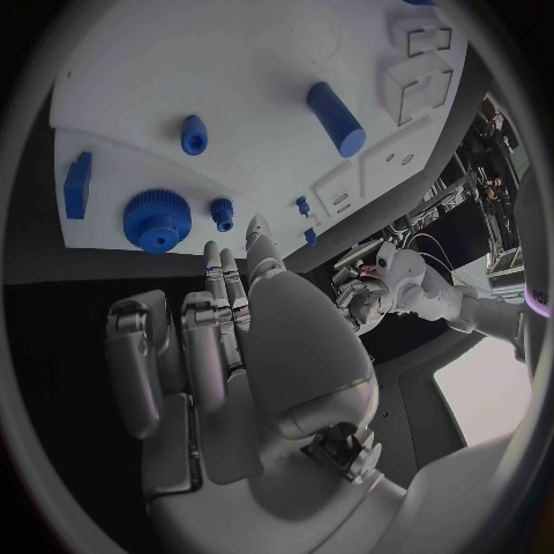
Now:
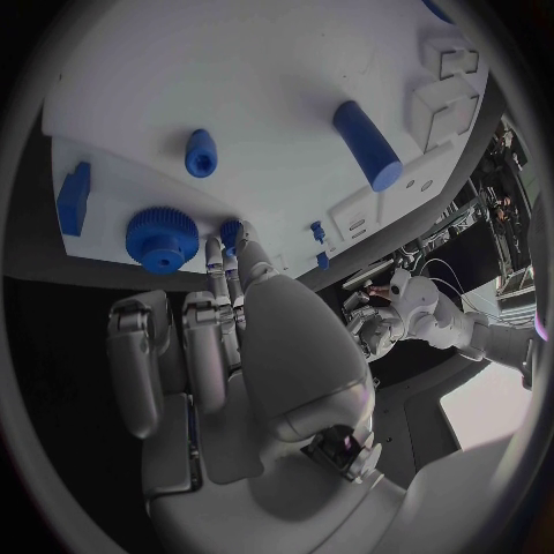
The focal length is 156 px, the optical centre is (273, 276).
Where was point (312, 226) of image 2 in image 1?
[297, 201]
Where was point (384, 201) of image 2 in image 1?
[366, 175]
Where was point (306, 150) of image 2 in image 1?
[285, 129]
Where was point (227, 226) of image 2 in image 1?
[218, 204]
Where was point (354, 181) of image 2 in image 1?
[334, 156]
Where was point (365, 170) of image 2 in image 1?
[334, 140]
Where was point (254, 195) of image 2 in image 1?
[241, 172]
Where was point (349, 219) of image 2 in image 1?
[332, 194]
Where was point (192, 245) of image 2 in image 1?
[185, 223]
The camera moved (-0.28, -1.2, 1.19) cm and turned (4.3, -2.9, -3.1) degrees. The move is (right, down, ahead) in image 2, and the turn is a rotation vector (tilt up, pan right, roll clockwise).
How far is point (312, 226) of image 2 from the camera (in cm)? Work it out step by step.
Match in image 1: (297, 201)
Lens distortion: too large to triangulate
Depth by eye ≈ 17.8 cm
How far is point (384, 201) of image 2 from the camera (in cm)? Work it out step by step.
Match in image 1: (366, 175)
Lens distortion: too large to triangulate
Depth by eye ≈ 15.8 cm
